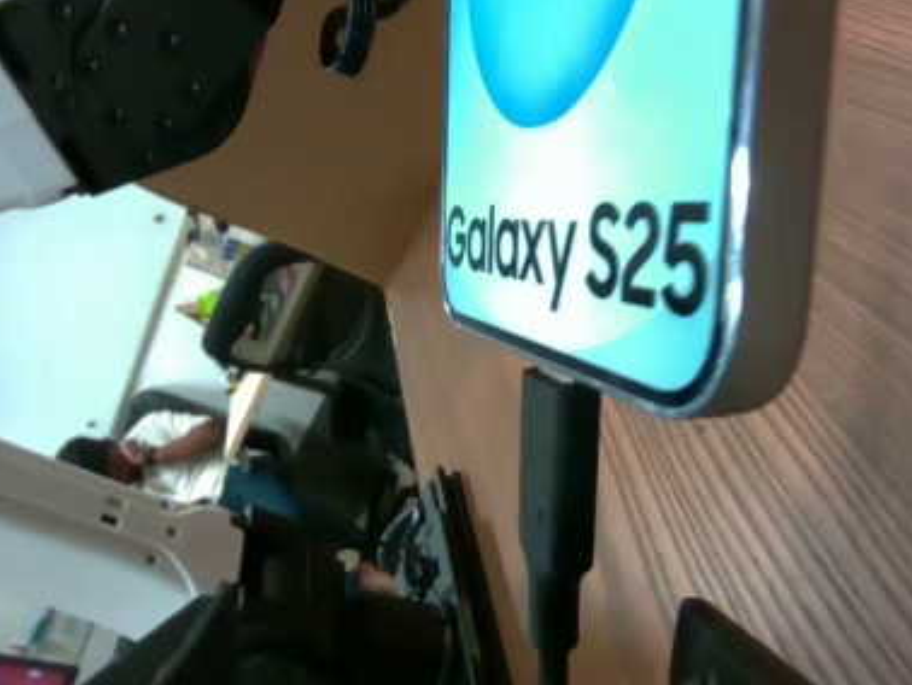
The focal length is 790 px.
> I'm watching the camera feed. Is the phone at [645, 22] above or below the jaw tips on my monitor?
above
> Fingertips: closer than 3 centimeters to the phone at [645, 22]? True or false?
false
